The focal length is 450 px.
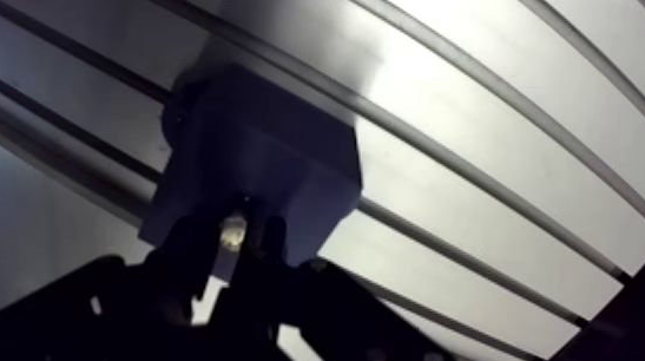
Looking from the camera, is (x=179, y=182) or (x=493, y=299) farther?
(x=493, y=299)

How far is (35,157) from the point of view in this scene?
252mm

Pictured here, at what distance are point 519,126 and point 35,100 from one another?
0.296 meters

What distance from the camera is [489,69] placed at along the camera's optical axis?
0.736 feet

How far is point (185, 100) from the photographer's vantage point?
22.6 centimetres

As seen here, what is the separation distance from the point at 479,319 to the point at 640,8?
0.234m

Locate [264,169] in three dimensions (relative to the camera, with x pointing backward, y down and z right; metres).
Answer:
(-0.178, -0.004, -0.023)

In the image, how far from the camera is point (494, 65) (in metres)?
0.222

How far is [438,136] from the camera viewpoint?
0.791ft

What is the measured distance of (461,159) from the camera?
0.837 feet

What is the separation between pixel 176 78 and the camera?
0.232 m

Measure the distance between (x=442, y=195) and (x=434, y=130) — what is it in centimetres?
4.1

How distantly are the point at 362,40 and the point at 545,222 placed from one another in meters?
0.168

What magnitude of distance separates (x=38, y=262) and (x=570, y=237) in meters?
0.384

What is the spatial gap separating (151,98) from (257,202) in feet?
0.345

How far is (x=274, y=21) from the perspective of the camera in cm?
21.8

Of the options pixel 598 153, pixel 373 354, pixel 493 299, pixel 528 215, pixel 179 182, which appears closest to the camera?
pixel 373 354

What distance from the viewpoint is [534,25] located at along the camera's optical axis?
21.1 centimetres

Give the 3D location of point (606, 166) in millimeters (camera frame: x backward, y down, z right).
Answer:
(-252, -9, 185)

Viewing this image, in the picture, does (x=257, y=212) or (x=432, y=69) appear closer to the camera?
(x=257, y=212)

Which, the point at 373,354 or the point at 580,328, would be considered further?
the point at 580,328

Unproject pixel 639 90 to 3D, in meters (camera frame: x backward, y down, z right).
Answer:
(-0.220, -0.054, 0.192)

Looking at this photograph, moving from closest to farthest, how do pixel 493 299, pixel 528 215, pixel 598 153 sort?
1. pixel 598 153
2. pixel 528 215
3. pixel 493 299
